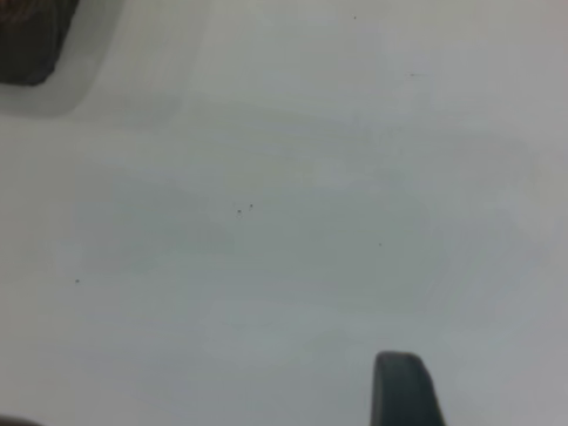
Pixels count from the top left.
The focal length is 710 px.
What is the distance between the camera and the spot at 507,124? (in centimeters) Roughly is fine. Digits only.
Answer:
51
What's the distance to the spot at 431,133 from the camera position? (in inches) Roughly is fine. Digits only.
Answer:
20
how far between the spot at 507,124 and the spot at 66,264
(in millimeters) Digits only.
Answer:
313
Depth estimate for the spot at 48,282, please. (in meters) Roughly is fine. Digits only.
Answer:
0.44
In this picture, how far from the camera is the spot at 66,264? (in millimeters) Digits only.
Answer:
447
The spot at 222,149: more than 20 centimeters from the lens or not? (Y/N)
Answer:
Y
